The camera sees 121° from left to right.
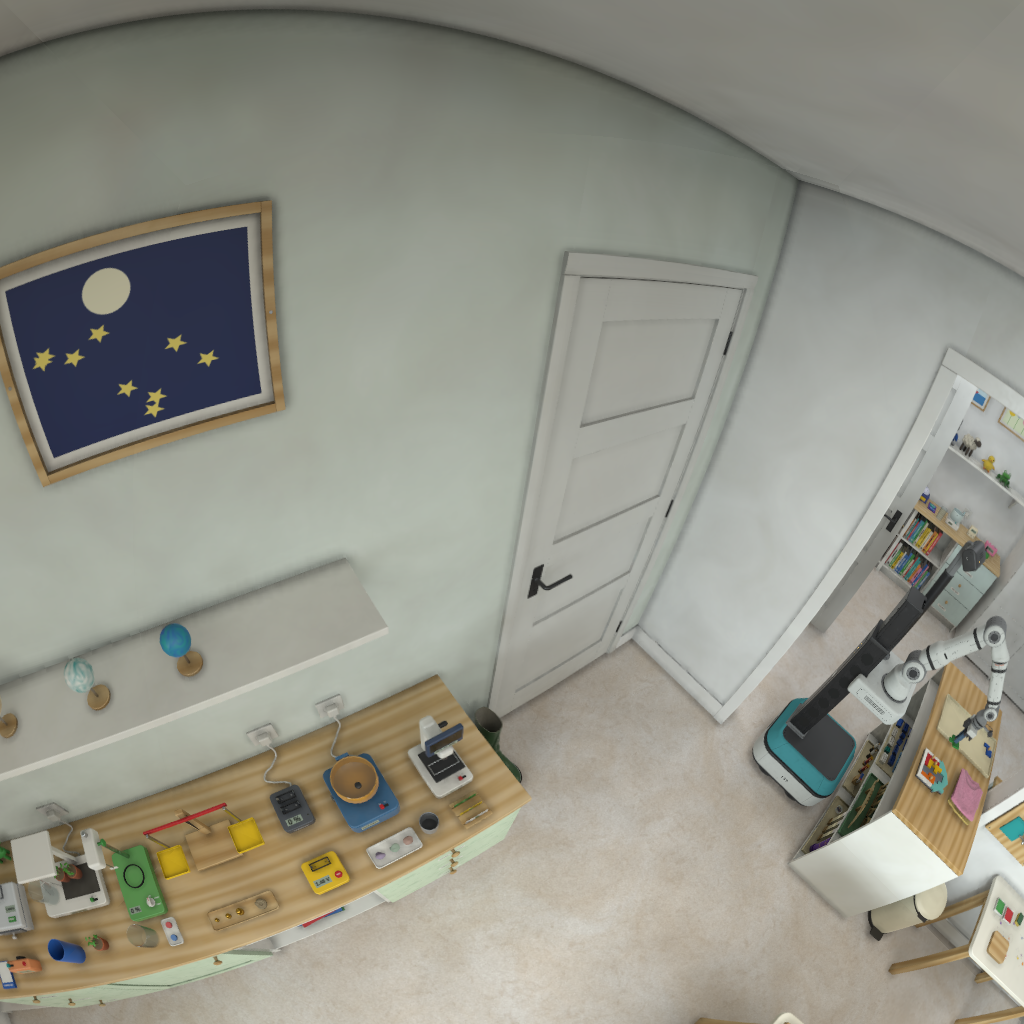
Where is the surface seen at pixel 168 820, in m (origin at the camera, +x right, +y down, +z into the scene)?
(-1.022, 0.917, 0.970)

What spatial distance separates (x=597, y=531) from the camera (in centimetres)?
167.6

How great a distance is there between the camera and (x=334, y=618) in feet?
2.915

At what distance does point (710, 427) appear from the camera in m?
1.774

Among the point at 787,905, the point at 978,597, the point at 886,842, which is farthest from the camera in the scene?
the point at 978,597

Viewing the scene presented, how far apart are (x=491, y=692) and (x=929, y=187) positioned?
2185 millimetres

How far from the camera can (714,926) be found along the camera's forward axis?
1.425m

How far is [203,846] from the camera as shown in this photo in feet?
3.079

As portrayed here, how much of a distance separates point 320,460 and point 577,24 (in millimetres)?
848

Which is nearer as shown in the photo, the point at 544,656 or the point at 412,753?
the point at 412,753

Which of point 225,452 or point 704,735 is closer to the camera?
point 225,452

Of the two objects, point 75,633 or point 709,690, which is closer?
point 75,633

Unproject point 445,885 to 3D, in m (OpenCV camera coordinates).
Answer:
(-0.272, 1.526, 1.550)

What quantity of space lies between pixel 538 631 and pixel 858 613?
2.867m

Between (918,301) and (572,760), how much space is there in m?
2.346

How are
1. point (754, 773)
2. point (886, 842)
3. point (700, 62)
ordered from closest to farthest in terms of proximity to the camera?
1. point (700, 62)
2. point (886, 842)
3. point (754, 773)

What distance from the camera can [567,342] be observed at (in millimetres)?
1039

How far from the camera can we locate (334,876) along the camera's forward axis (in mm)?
970

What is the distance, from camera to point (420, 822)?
1133mm

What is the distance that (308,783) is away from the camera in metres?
1.190

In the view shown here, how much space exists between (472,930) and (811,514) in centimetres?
212.2

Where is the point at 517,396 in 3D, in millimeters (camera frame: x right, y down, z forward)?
(12, -259, 1062)

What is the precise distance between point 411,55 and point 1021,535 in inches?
195.48
